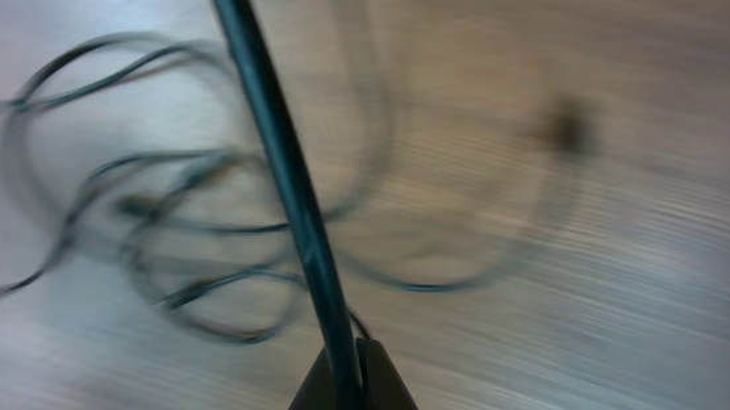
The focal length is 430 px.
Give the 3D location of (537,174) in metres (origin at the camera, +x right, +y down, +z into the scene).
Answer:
(0.089, -0.016, 0.223)

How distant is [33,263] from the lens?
251 millimetres

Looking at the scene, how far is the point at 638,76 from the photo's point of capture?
0.212m

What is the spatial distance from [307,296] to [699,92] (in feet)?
0.743

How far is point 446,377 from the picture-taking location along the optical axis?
0.242 m

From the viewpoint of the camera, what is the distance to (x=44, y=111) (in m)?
0.237

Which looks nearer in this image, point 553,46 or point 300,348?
point 553,46

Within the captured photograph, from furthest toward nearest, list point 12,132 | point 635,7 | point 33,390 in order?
point 33,390 → point 12,132 → point 635,7

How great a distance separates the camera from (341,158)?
22.9cm

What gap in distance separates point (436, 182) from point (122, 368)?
220 millimetres

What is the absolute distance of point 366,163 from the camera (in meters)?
0.228

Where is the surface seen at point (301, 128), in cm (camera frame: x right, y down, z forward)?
(-3.4, -4.1, 22.8)

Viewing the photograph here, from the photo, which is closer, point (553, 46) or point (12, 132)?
point (553, 46)

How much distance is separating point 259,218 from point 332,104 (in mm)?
74

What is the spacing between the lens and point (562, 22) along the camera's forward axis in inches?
8.32

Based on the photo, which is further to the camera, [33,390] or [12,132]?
[33,390]

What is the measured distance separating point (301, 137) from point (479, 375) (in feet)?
0.541

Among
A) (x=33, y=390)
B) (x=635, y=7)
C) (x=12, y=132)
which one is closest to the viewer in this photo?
(x=635, y=7)

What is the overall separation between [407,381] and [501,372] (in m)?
0.053

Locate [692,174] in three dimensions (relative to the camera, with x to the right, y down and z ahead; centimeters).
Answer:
(16.5, -1.6, 21.7)

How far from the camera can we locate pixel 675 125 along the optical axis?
21.4 cm

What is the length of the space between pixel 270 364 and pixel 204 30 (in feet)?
0.626

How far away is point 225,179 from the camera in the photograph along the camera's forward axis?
9.24 inches
